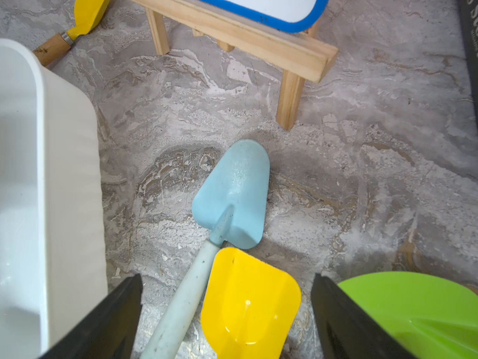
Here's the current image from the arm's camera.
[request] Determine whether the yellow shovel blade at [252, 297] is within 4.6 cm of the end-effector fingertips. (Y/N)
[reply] N.
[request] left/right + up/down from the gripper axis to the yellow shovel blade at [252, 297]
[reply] Right by 1.9 cm / down by 8.5 cm.
